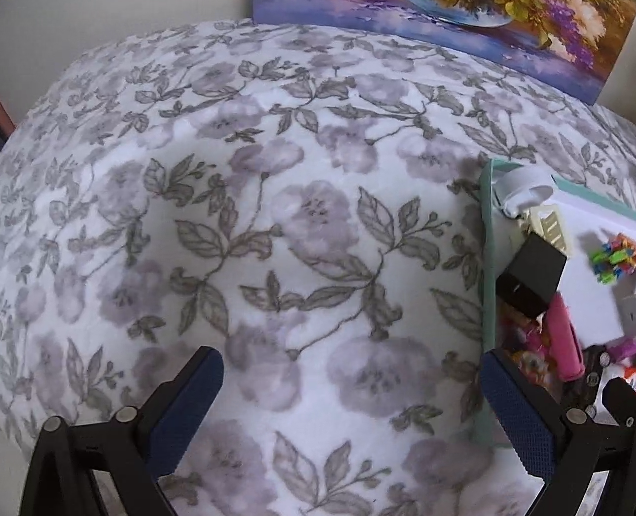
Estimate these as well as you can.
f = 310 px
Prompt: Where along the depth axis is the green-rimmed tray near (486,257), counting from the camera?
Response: about 20.5 cm

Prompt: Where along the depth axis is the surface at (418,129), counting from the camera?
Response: about 27.4 cm

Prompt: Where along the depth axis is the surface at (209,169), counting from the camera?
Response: about 26.8 cm

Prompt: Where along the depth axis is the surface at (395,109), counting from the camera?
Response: about 29.2 cm

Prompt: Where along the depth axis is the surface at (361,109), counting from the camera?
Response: about 28.3 cm

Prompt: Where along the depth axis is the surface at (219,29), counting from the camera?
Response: about 39.4 cm

